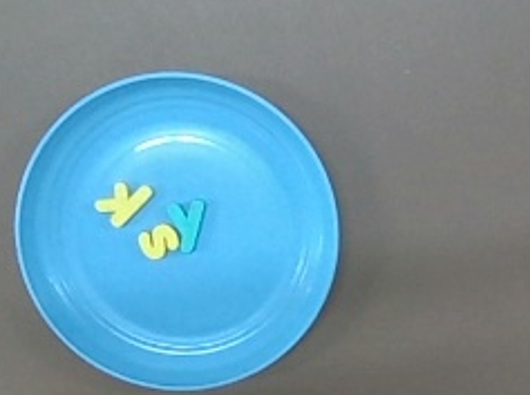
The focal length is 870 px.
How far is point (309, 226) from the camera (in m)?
0.541
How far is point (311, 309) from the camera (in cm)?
54.1
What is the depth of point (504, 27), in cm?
53.3
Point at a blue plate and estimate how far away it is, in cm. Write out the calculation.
Location: (188, 295)
Endpoints: (16, 232), (336, 232)
Size in the image = 336 - 16 = 320 px
Actual size: about 19.5 cm
Distance = focal length * actual size / size in the image = 870 * 19.5 / 320 = 53.0 cm
